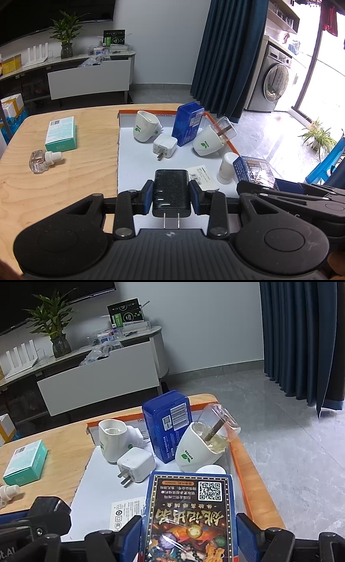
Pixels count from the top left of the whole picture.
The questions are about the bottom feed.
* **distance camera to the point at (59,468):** 40.9 cm
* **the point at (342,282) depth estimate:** 76.1 cm
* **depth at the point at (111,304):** 137.3 cm
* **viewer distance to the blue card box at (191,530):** 12.2 cm
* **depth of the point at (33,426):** 153.0 cm
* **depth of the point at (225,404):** 136.7 cm
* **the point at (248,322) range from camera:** 156.2 cm
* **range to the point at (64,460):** 43.2 cm
